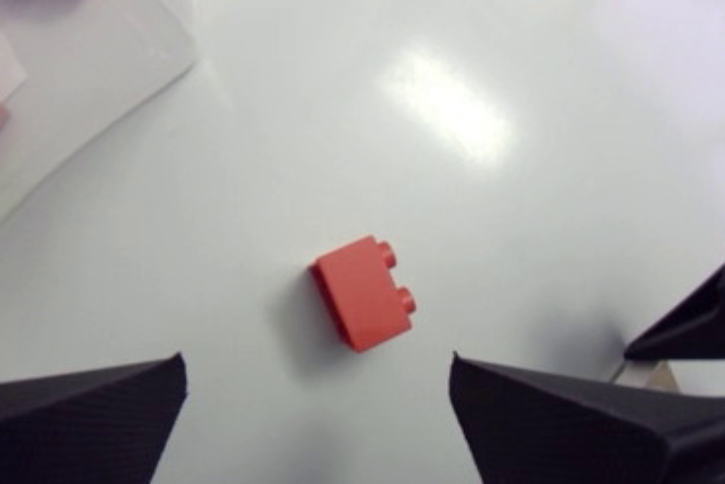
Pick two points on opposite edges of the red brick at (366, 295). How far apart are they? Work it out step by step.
Actual size: about 3.1 cm
Endpoints: (345, 246), (386, 340)
Size in the image = sqrt((386 - 345)^2 + (340 - 246)^2) = 103 px
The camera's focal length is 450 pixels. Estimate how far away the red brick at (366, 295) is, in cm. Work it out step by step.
Depth = focal length * actual size / size in the image = 450 * 3.1 / 103 = 13.5 cm
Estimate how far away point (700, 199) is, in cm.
18.8
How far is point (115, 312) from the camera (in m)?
0.16
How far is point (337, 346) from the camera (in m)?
0.16
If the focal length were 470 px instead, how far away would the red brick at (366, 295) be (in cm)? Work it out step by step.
Depth = focal length * actual size / size in the image = 470 * 3.1 / 103 = 14.1 cm
